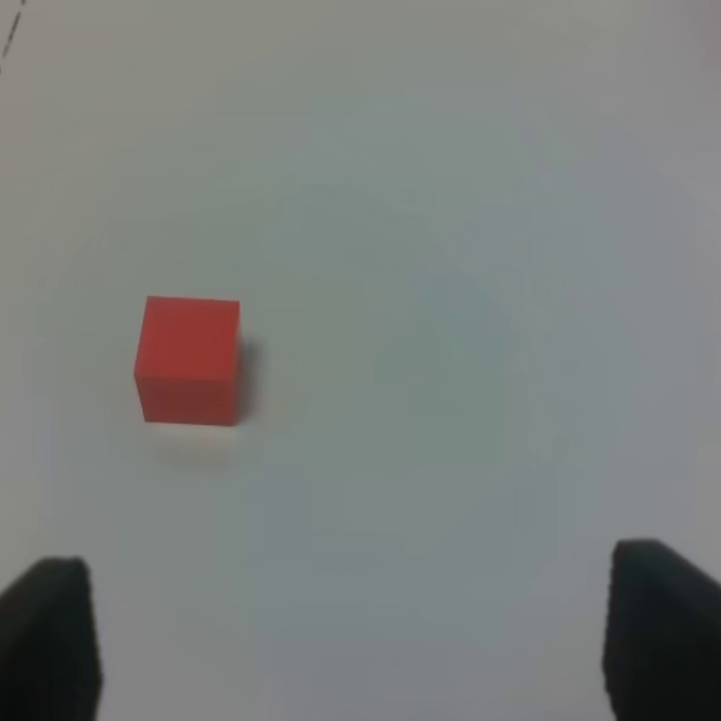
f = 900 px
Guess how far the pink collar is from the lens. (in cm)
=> no pink collar in view
